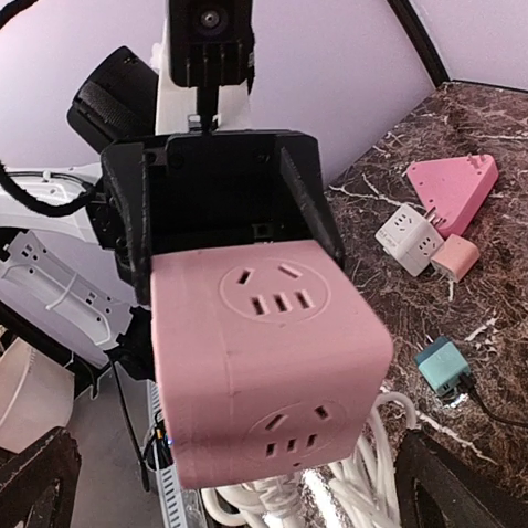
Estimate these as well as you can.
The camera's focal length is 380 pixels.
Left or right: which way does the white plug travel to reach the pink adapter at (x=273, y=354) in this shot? left
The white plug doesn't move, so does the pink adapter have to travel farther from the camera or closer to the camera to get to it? farther
